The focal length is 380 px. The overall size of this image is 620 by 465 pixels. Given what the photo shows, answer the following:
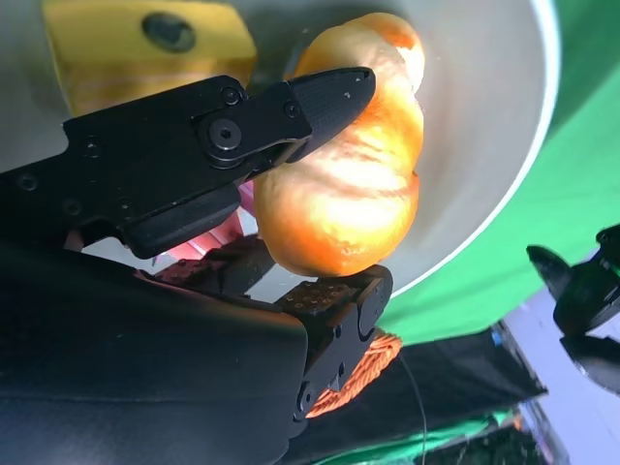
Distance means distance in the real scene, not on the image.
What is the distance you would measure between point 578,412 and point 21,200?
3007 millimetres

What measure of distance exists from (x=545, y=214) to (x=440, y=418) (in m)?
0.717

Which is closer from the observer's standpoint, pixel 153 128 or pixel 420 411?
pixel 153 128

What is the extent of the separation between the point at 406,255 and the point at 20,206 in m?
0.189

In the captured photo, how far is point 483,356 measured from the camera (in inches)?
41.18

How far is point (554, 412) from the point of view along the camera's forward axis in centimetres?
244.7

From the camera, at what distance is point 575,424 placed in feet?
7.597

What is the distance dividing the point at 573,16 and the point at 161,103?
240mm

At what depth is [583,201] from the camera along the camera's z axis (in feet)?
1.247

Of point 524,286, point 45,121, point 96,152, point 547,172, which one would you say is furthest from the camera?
point 524,286

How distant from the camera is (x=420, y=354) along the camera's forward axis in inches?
39.88

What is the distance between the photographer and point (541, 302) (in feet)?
8.268

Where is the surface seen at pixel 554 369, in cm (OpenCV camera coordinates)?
(157.2, 90.4, 243.9)

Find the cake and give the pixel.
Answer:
(146, 49)

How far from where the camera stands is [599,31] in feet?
0.731

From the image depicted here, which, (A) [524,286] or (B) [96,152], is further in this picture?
(A) [524,286]

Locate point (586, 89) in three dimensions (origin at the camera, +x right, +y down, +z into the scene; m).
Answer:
(0.189, -0.098, 0.258)

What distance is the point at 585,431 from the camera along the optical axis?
2264mm
